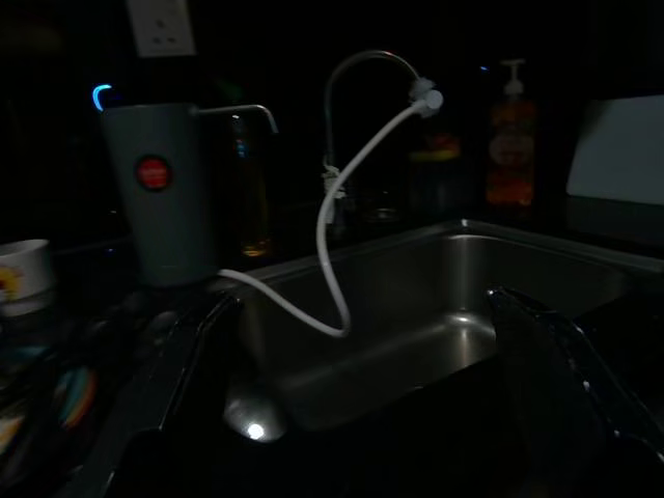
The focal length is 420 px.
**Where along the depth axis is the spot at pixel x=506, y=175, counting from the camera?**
79.4cm

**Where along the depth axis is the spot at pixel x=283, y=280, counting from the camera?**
64.4cm

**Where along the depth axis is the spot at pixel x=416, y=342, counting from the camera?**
75.9cm

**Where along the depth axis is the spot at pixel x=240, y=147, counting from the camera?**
61.8cm

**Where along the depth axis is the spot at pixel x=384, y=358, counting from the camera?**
72.6cm

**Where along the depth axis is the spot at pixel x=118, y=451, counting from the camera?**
6.1cm

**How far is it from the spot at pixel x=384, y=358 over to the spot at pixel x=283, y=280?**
22.9cm

